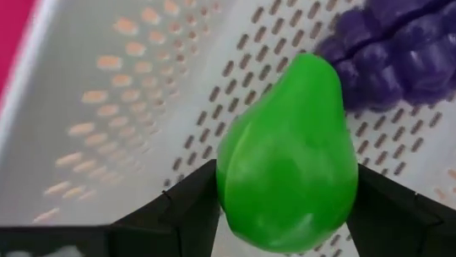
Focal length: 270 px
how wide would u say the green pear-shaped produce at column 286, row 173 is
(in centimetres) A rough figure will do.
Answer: 4
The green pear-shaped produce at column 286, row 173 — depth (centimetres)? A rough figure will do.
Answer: 7
